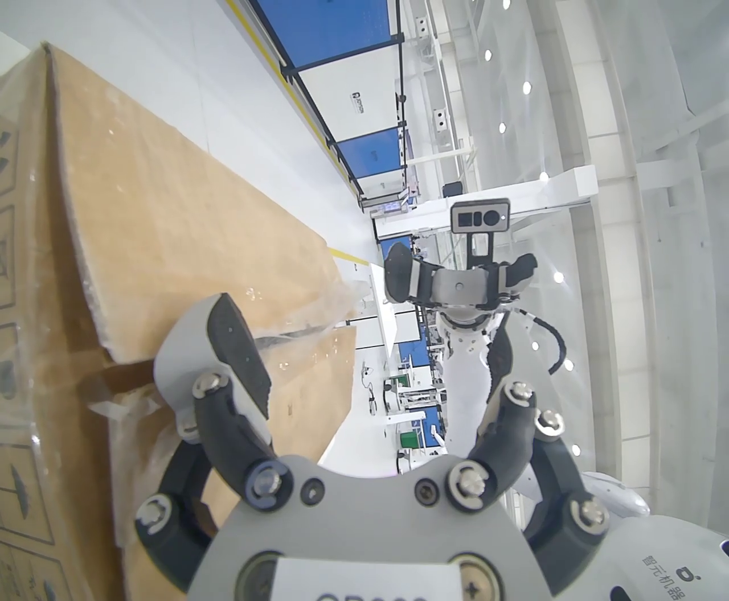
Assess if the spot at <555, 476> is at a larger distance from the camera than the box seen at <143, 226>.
No
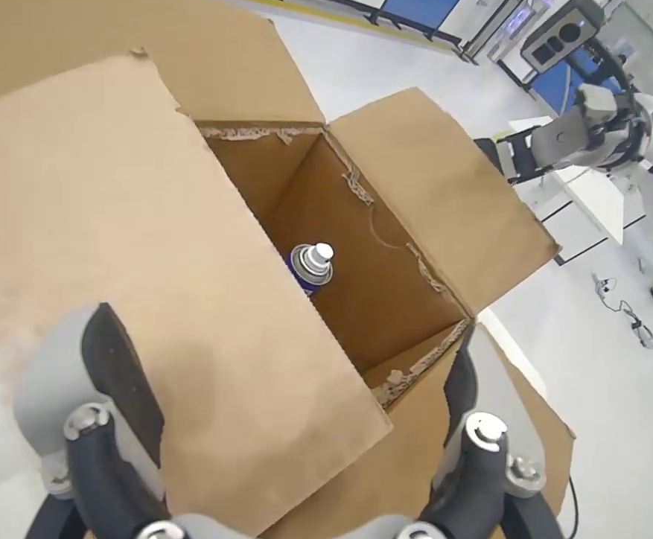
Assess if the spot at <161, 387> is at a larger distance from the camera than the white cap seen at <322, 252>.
No
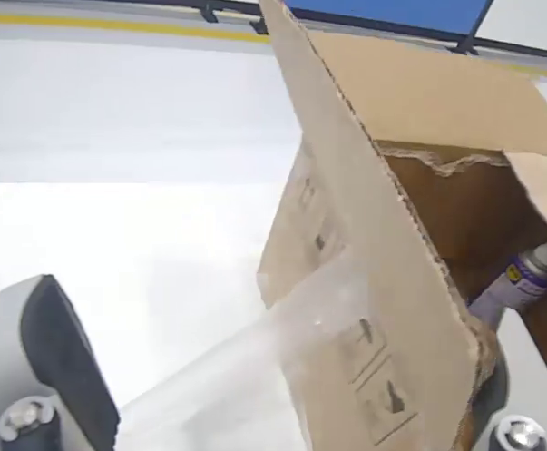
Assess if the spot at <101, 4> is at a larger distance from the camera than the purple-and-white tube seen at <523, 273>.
Yes
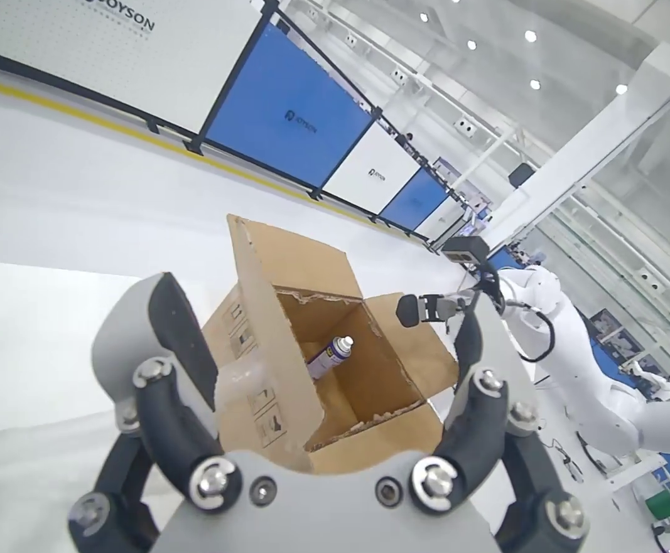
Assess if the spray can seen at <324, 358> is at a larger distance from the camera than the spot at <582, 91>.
No
